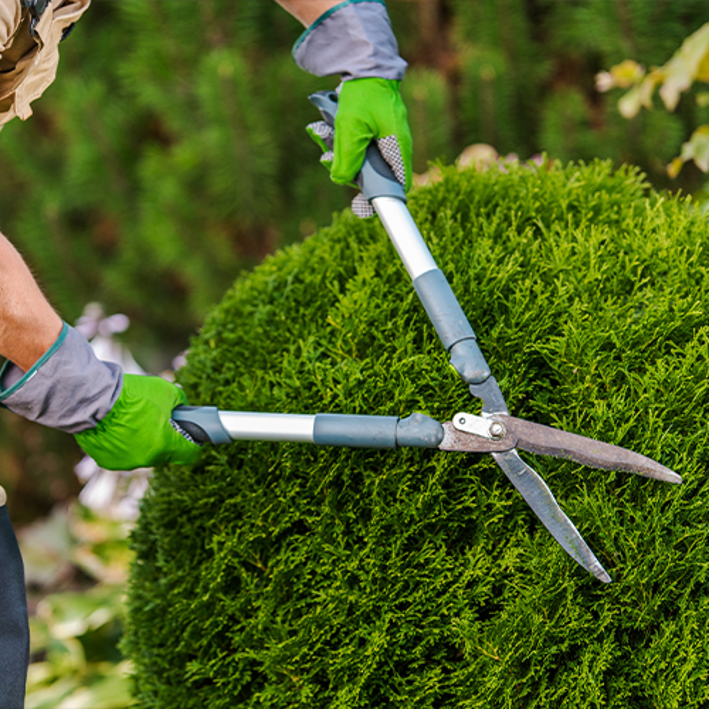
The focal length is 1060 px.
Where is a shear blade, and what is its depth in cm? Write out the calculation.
Location: (583, 450)
Edges: (495, 417), (681, 478)
Apparent span = sqrt((681 - 495)^2 + (478 - 417)^2) = 196 px
Real span ≈ 19.3 cm
Distance = focal length * real span / apparent span = 1060 * 19.3 / 196 = 104.4 cm
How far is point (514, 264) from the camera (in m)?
1.180
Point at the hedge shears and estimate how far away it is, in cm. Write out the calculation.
Location: (467, 367)
Edges: (314, 99), (607, 576)
Apparent span = sqrt((607 - 314)^2 + (576 - 99)^2) = 560 px
Real span ≈ 57.3 cm
Distance = focal length * real span / apparent span = 1060 * 57.3 / 560 = 108.5 cm
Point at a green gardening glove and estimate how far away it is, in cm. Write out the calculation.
Location: (363, 128)
Edges: (355, 211), (376, 78)
Apparent span = sqrt((376 - 355)^2 + (211 - 78)^2) = 135 px
Real span ≈ 16.2 cm
Distance = focal length * real span / apparent span = 1060 * 16.2 / 135 = 127.2 cm
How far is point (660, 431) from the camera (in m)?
1.068
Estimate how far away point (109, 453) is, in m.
1.187
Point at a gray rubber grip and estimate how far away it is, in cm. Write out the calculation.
Location: (451, 326)
Edges: (426, 272), (479, 382)
Apparent span = sqrt((479 - 426)^2 + (382 - 272)^2) = 122 px
Real span ≈ 12.7 cm
Distance = focal length * real span / apparent span = 1060 * 12.7 / 122 = 110.3 cm
